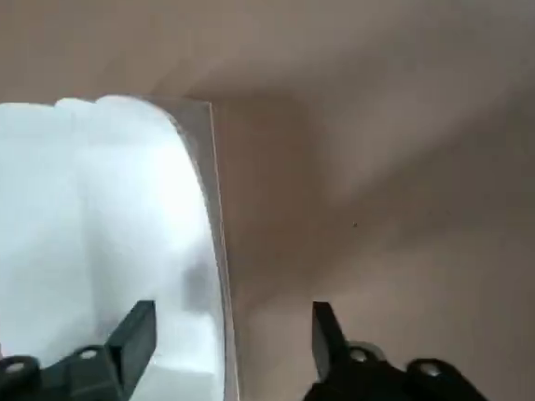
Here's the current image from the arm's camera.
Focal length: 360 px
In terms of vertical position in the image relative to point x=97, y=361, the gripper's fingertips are further up.
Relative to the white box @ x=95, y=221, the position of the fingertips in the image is lower.
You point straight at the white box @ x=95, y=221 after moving 2.5 inches left and 1.5 inches up.
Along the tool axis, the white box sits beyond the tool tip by 0.4 inches.
